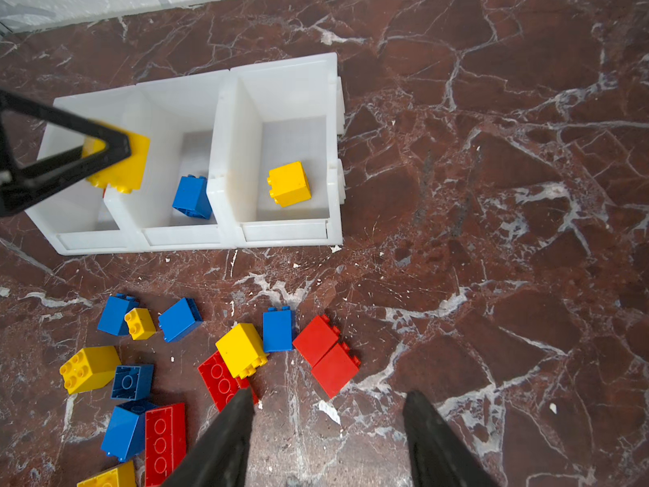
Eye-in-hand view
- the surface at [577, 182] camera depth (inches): 11.3
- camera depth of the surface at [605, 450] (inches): 9.0
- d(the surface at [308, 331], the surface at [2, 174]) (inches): 9.5
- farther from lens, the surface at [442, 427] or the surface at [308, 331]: surface at [308, 331]
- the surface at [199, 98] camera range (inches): 13.2
